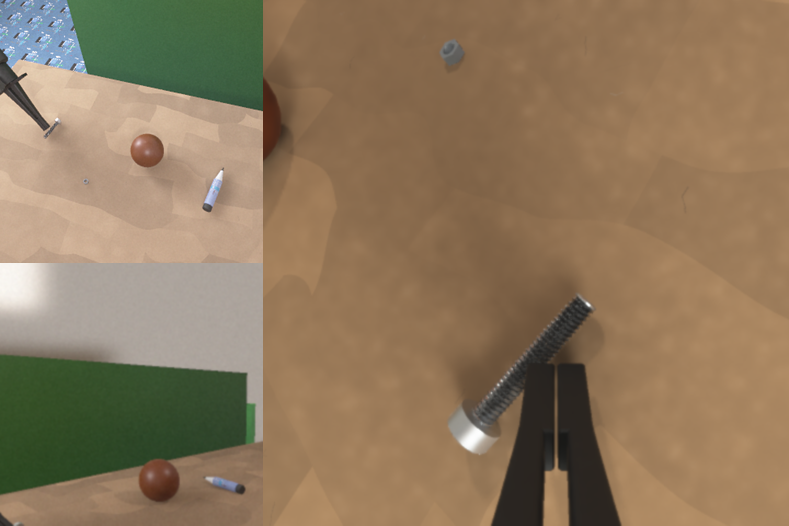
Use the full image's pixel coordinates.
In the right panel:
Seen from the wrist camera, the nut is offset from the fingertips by 48 millimeters to the left.
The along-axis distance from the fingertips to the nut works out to 109 millimeters.
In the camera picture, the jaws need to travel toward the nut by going up.
